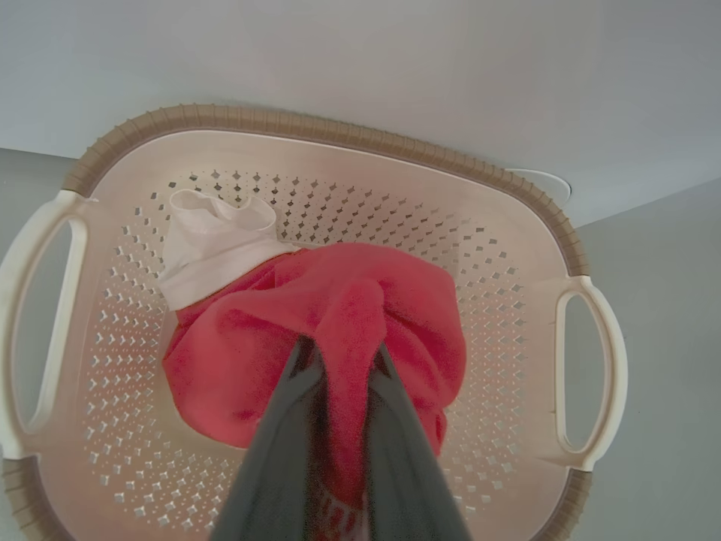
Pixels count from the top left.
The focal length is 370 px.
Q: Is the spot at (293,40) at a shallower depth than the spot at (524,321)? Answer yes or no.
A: yes
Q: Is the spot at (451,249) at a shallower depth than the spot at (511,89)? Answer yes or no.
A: no
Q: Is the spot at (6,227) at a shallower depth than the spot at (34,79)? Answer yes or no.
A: no
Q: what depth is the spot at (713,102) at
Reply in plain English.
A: Approximately 17.2 centimetres.
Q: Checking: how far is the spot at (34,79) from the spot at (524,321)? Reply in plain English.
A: Estimated: 29.9 centimetres.
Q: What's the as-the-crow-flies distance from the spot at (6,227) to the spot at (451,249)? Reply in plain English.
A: Around 33.3 centimetres, point to point.
